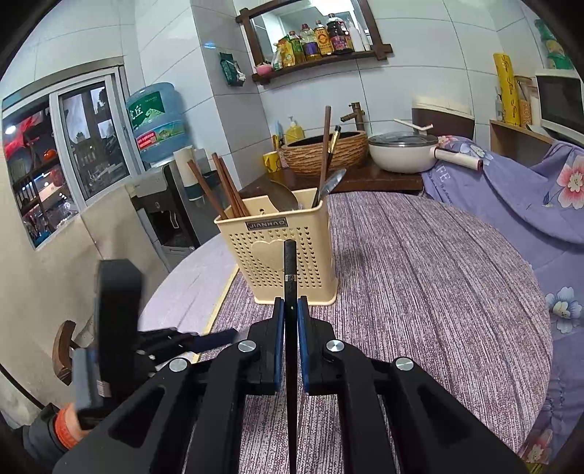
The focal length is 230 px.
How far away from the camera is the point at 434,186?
63.4 cm

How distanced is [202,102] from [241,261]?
0.95 metres

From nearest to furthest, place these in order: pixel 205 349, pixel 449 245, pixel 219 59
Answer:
1. pixel 205 349
2. pixel 449 245
3. pixel 219 59

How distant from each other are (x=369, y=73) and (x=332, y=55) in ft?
0.70

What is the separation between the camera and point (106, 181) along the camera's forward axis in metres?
0.85

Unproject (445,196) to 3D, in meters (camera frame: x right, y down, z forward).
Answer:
(0.511, -0.163, 0.606)

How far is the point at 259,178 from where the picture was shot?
1.14 metres

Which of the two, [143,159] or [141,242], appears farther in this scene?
[141,242]

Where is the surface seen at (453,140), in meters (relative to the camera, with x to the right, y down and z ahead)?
(0.619, -0.406, 0.623)

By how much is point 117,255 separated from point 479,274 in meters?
1.34

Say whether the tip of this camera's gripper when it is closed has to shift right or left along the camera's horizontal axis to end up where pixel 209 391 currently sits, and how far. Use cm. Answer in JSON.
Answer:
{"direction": "left", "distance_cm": 2.5}

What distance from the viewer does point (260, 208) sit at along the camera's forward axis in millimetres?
329

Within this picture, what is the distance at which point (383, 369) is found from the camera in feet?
0.22

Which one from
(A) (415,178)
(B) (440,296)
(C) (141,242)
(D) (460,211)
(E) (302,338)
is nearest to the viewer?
(E) (302,338)

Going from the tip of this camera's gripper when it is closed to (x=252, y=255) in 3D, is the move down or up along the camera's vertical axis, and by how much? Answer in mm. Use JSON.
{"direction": "up", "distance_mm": 24}

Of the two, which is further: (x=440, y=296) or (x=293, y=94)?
(x=293, y=94)

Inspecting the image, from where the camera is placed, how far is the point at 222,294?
0.40m

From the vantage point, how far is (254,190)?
0.97 metres

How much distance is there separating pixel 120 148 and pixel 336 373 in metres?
1.39

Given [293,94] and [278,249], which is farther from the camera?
[293,94]

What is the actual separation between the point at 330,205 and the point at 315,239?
37.7 cm

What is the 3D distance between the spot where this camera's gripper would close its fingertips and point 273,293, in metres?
0.21

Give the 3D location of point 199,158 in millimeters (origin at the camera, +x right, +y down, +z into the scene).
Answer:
(-454, -428, 977)

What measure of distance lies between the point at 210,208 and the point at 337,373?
1120 mm

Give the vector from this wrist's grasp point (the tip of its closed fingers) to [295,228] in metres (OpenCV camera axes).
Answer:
(0.004, -0.056, 0.125)

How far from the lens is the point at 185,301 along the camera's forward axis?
40.4 centimetres

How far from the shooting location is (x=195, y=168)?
0.27 metres
